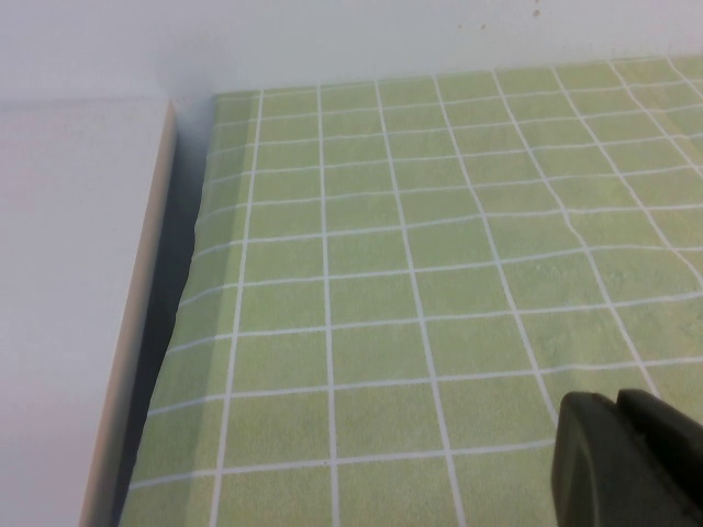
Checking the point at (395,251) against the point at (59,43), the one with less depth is the point at (395,251).
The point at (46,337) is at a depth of fourteen inches.
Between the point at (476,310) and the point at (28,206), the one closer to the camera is the point at (476,310).
